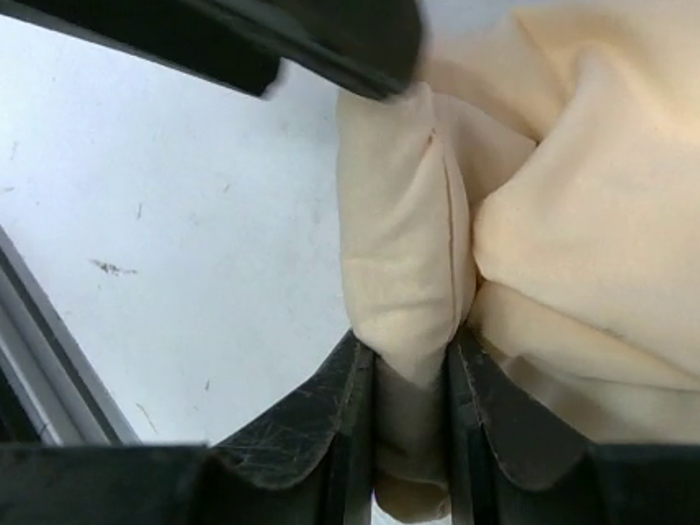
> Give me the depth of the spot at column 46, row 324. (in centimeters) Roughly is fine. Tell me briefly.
Roughly 29 centimetres.
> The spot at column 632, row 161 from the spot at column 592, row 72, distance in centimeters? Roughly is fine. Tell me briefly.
Looks like 2 centimetres.
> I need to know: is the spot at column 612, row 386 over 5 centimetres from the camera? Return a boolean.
True
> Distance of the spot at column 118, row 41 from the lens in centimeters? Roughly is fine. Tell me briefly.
Looks like 12 centimetres.
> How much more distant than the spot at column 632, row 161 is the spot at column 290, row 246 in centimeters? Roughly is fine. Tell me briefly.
Close to 8 centimetres.
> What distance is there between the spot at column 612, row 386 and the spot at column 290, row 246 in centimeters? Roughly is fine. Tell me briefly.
About 11 centimetres, straight-line.
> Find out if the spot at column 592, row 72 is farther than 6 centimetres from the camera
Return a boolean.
True
